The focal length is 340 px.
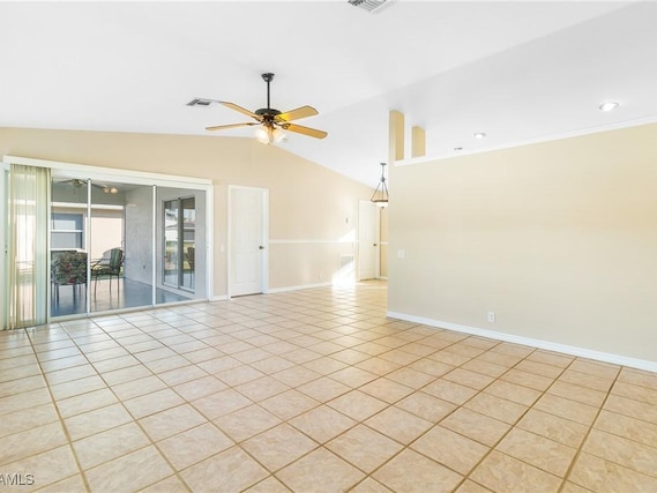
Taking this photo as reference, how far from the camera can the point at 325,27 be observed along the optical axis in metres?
3.00

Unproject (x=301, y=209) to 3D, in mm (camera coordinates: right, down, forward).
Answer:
(-641, -888, 8123)

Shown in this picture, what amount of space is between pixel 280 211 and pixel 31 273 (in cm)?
443

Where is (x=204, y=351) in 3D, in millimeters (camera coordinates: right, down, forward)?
(-1377, 1168, 3760)

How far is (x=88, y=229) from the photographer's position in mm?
5134

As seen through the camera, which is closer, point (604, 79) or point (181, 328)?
point (604, 79)

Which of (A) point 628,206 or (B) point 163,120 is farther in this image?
(B) point 163,120

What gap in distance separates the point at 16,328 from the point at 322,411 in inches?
181

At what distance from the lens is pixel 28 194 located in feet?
14.8

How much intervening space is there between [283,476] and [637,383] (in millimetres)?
3233

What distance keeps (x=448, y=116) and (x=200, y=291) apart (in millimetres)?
5404

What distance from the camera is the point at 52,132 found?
187 inches

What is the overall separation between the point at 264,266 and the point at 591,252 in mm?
5696

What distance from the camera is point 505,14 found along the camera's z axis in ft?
9.21

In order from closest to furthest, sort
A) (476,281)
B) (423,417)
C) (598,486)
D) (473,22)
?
(598,486), (423,417), (473,22), (476,281)

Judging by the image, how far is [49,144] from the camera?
4727 millimetres

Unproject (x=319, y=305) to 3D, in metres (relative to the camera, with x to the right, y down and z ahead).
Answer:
(-0.18, 1.09, 6.32)

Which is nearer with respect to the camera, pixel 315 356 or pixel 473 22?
pixel 473 22

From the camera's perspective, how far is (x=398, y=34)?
122 inches

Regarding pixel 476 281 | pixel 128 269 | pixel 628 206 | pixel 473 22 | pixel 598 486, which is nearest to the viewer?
pixel 598 486

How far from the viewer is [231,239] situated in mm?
6969

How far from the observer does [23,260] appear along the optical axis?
451 cm

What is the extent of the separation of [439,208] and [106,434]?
4416mm
